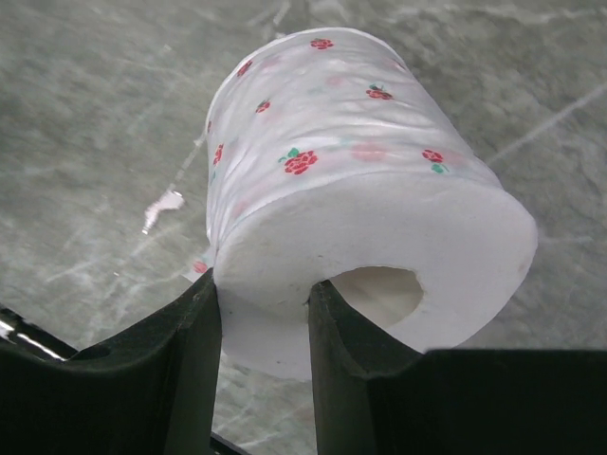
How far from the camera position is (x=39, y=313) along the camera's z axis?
0.277 metres

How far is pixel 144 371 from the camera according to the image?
6.3 centimetres

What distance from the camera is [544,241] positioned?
0.288m

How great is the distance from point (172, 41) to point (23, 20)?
0.095 m

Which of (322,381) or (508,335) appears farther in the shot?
(508,335)

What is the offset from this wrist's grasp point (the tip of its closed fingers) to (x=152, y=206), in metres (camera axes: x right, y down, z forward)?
(-0.088, -0.032, 0.121)

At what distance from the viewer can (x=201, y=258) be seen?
27.7 centimetres

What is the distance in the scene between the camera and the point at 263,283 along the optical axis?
0.414 ft

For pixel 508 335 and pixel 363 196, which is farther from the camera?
pixel 508 335

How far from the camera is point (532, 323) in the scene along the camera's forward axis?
297mm

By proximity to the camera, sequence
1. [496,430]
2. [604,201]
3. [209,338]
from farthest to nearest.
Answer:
[604,201] > [209,338] > [496,430]

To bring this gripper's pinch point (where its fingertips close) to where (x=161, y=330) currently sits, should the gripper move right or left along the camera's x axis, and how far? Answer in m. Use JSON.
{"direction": "left", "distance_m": 0.017}

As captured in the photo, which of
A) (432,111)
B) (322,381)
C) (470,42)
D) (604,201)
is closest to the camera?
(322,381)

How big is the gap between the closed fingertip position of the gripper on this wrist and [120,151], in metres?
0.170

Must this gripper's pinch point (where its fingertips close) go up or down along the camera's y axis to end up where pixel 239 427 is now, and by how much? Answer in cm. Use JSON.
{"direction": "down", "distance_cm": 12.8}

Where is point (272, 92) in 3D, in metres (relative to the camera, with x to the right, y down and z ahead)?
(-0.011, -0.049, 0.149)

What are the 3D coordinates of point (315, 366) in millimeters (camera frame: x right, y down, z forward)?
(3, 37, 110)

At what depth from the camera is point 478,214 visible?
0.385 feet

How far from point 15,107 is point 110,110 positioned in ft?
0.204

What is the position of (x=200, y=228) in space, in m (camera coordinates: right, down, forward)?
(-0.069, 0.001, 0.274)

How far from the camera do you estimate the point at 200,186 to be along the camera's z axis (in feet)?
0.884

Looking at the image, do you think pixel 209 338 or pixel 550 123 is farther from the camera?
pixel 550 123

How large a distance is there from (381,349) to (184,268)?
0.221 meters

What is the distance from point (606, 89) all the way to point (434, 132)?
222 mm

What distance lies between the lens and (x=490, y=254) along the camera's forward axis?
0.423 feet

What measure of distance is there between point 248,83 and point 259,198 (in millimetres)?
71

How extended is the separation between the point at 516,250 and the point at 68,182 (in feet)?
0.859
